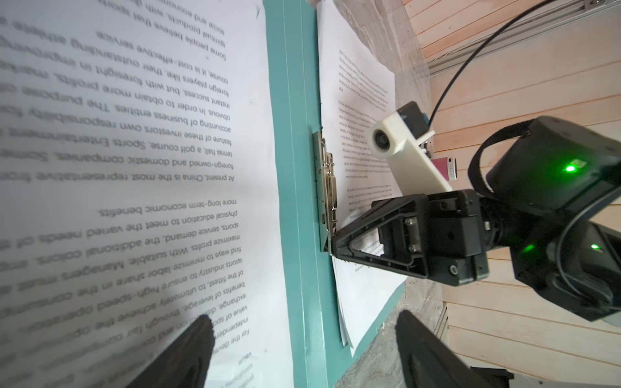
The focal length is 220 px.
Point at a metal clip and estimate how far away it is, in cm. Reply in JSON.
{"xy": [324, 165], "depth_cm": 18.4}
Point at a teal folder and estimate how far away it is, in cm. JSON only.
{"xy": [322, 359], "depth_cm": 17.7}
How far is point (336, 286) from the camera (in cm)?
19.6
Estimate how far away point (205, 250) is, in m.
0.110
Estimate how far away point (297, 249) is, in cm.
16.3
